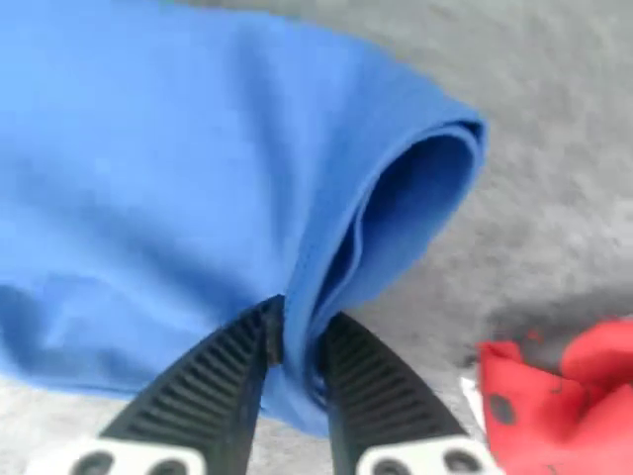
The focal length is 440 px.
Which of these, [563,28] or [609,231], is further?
[609,231]

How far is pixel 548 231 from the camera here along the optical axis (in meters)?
0.148

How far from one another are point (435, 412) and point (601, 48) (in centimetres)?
10.7

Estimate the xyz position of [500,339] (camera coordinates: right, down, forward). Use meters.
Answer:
(0.067, 0.039, 0.172)

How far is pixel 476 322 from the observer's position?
16.8 cm

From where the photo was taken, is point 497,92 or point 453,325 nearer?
point 497,92

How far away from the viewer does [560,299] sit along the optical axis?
0.161m

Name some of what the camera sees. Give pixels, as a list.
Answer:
- blue shirt [179, 148]

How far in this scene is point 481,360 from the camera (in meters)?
0.161

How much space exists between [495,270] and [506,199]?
0.027 metres

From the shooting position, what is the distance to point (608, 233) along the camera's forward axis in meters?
0.148

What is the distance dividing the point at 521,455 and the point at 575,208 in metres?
0.080

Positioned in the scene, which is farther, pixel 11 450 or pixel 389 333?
pixel 11 450

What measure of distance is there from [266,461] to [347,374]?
0.457 feet

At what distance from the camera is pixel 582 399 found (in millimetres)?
143

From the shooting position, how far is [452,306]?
0.543ft

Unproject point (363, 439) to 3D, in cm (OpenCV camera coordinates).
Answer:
(0.7, 3.7, 8.3)

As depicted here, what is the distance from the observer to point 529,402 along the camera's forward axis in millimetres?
145
